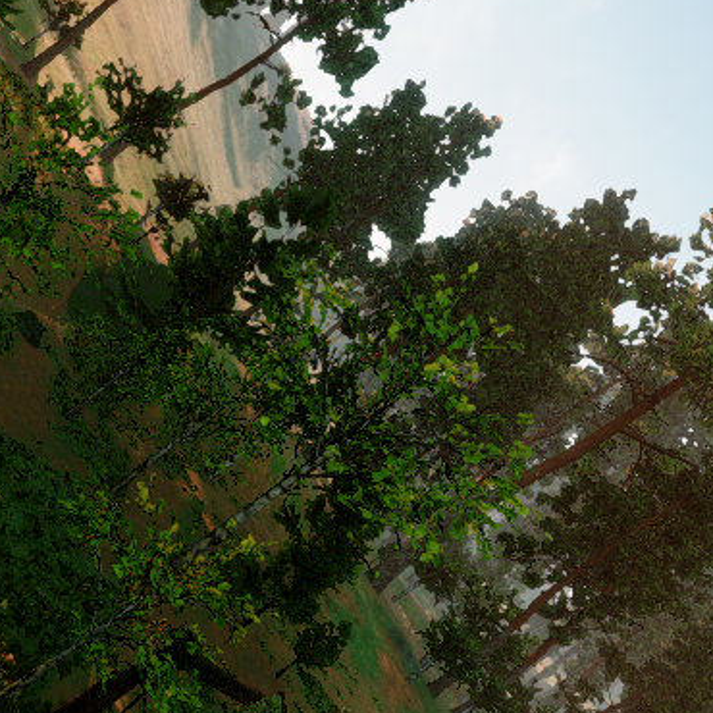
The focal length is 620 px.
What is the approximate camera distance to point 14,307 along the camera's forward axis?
24.5 m

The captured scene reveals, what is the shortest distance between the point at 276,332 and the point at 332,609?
25172 millimetres

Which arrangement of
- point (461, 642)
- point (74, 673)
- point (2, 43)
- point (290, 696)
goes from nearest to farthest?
point (74, 673) < point (290, 696) < point (2, 43) < point (461, 642)

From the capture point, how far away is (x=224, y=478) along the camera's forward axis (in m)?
37.2

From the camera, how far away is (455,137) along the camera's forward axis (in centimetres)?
5775

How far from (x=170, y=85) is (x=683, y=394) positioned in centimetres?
6097

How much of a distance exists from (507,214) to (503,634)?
44.5 meters

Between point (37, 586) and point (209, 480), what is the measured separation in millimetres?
20196

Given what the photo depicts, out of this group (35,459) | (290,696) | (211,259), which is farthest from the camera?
(211,259)

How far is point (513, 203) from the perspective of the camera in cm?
7518

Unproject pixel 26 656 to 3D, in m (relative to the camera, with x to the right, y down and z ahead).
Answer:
(-6.75, 6.12, 11.68)

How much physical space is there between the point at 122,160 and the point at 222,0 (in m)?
16.9

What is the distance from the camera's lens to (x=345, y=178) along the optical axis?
49.3 metres

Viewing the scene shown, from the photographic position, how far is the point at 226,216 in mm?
27297

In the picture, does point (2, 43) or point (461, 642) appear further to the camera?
point (461, 642)

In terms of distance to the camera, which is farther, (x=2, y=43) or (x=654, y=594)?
(x=654, y=594)

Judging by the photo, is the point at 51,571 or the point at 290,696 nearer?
the point at 51,571

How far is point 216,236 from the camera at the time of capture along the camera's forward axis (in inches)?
1047

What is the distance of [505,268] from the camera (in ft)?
163

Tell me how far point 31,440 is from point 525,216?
63771 millimetres

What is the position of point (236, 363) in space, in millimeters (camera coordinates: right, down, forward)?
(-9529, 522, 46852)

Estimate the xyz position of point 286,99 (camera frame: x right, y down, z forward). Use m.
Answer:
(-5.42, -18.94, 45.22)

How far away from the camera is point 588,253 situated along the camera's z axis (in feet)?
192
